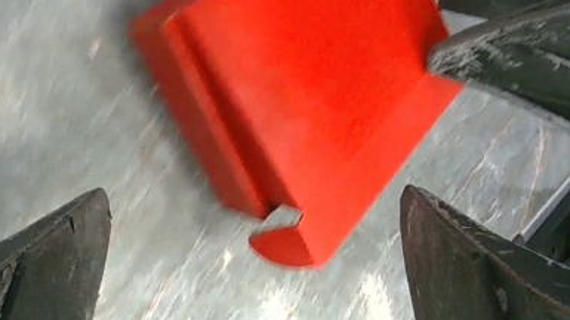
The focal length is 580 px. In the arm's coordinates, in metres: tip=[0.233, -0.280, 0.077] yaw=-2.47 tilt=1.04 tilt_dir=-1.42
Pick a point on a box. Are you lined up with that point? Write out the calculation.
Box: pixel (295, 83)
Spot straight below the gripper: (129, 183)
Gap right in the image: about 0.045 m
Gap up in the image: about 0.034 m
Image right, in the arm's axes = (cos(yaw), sin(yaw)) = (cos(-2.47), sin(-2.47)) = (-0.783, -0.622)
Image up, in the arm's axes = (-sin(yaw), cos(yaw)) = (0.622, -0.783)
Move = gap right * image right + gap up * image up = 0.045 * (-0.783, -0.622) + 0.034 * (0.622, -0.783) = (-0.014, -0.055) m
New position = tip + move = (0.233, -0.280) + (-0.014, -0.055) = (0.219, -0.335) m
Length of the move = sqrt((-0.014)^2 + (-0.055)^2) = 0.057 m
Lined up (within 0.02 m)? 0.057 >= 0.02, so no
